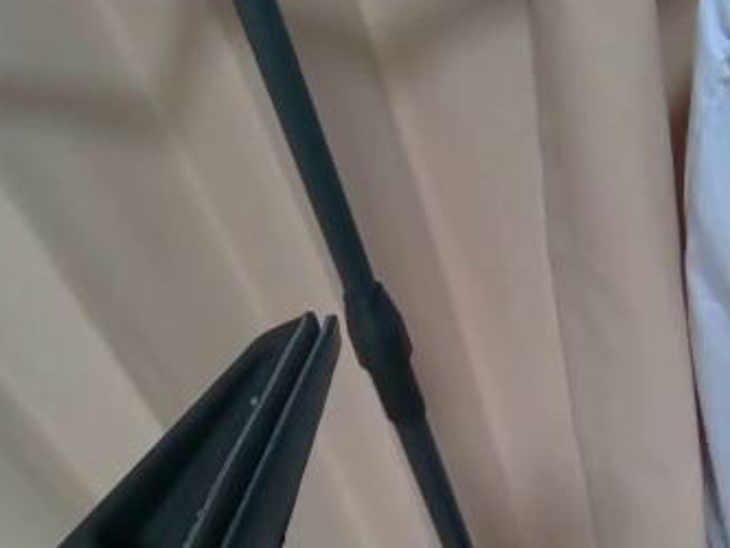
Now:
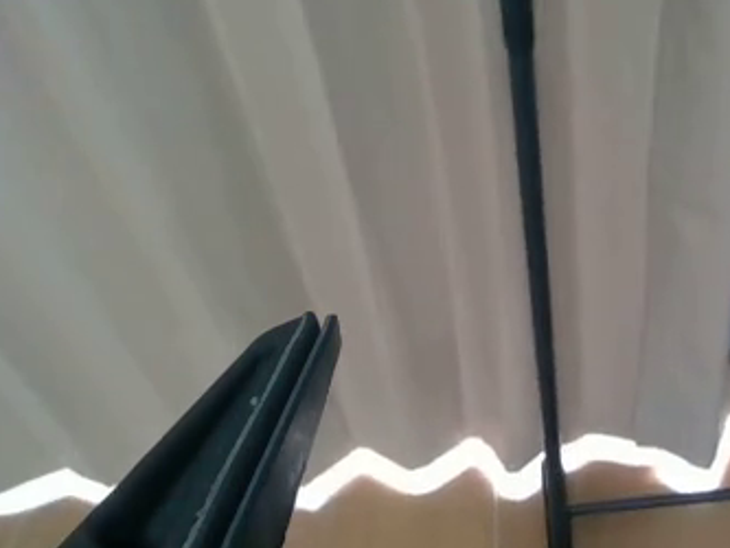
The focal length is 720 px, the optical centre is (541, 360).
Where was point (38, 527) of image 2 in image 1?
out of view
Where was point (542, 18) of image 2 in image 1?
[422, 310]
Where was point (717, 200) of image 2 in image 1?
[661, 450]
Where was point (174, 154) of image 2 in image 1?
out of view
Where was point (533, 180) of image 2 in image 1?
[458, 537]
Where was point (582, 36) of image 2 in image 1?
[470, 313]
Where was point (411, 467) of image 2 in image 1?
out of view
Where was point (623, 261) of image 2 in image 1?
[568, 513]
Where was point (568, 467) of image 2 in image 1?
out of view
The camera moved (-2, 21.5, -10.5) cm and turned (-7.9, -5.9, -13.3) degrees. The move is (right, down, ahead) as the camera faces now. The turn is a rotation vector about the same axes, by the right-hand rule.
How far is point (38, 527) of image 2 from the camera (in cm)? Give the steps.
Match in image 1: out of view, so can't triangulate
Depth by eye ≈ 125.9 cm
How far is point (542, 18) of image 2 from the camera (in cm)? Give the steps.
Match in image 1: (422, 310)
Lens distortion: small
Corrected for the turn = (422, 310) rotated by (7.9, 5.9, 13.3) degrees = (521, 193)
Shift in y = 193 - 18 = 175 px
Pixels from centre = 193 - 360 = -167 px
Depth = (focal length · move down - pixels from centre · move ahead) / shift = (720 · 21.5 - (-167) · (-10.5)) / 175 = (15480 - 1753.5) / 175 = 13726.5 / 175 = 78.4 cm
